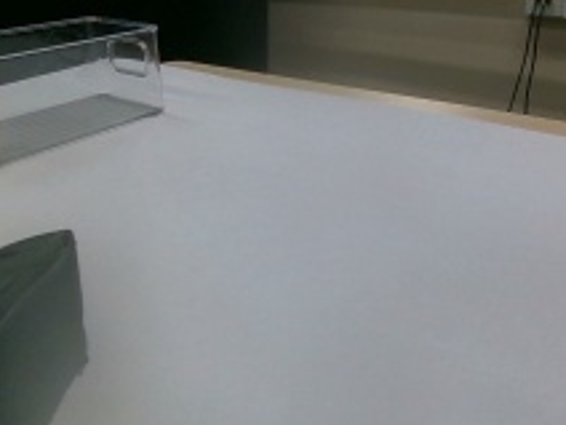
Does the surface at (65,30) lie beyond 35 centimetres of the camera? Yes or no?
Yes.
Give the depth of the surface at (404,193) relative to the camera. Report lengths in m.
The surface at (404,193) sits about 0.346 metres away.
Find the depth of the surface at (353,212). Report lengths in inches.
About 12.9 inches from the camera.
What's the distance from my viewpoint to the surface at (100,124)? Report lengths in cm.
Approximately 46.7 centimetres.
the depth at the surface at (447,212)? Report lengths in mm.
The surface at (447,212) sits about 323 millimetres away.
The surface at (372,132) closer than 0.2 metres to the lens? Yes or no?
No.
